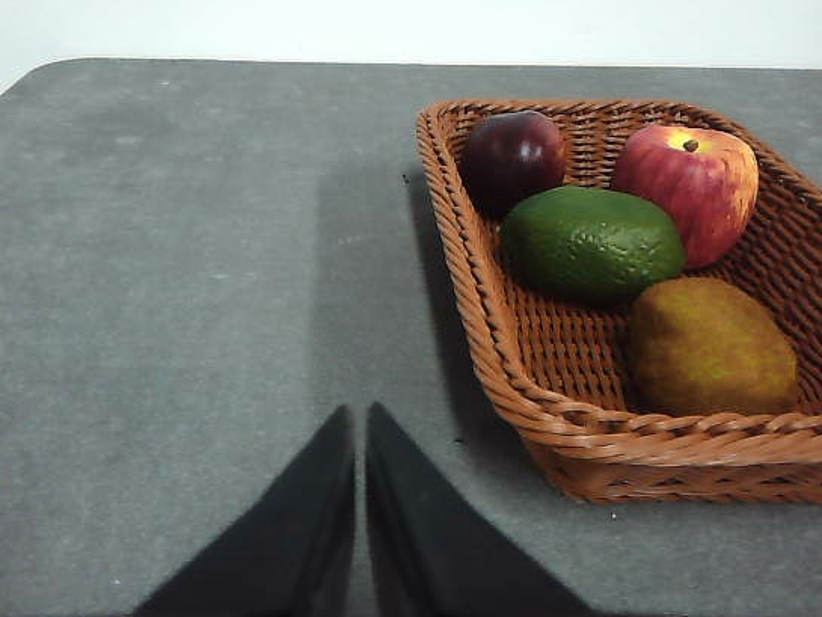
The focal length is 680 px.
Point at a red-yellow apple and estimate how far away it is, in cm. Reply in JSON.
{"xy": [690, 187], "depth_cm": 33.7}
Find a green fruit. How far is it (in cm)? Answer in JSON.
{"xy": [591, 242], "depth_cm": 31.6}
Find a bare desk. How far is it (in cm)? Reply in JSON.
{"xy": [139, 320], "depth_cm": 33.5}
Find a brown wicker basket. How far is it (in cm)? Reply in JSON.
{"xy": [576, 426], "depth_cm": 21.6}
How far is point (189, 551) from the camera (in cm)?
23.2
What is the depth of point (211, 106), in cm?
58.8
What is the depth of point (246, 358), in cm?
31.5
